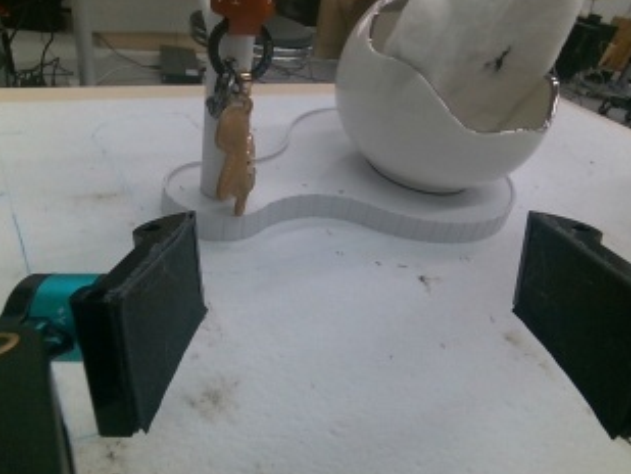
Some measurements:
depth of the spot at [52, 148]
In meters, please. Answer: 0.265 meters
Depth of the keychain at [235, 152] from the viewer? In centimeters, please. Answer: 20.7 centimeters
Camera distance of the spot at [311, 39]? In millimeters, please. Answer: 1120 millimeters
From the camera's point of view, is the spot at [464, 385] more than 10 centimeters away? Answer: yes
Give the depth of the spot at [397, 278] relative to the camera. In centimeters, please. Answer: 23.1 centimeters
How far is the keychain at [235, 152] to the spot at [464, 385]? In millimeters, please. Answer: 144 millimeters
